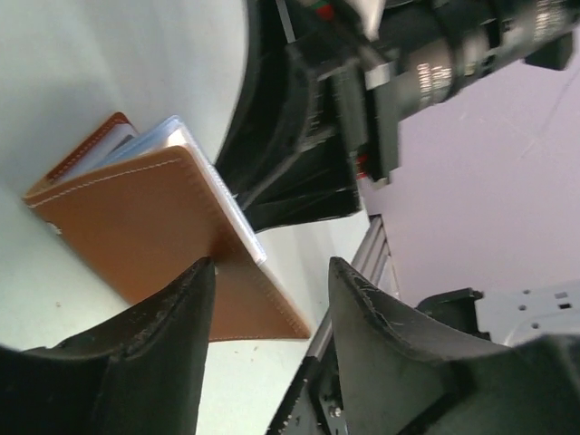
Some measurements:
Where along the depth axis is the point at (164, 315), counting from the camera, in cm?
8.7 cm.
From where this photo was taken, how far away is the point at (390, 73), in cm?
14.2 cm.
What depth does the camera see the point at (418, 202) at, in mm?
666 mm.
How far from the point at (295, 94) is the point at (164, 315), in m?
0.102 m.
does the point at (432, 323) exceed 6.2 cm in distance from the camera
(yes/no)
Yes.
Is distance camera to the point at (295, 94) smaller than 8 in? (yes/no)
Yes.
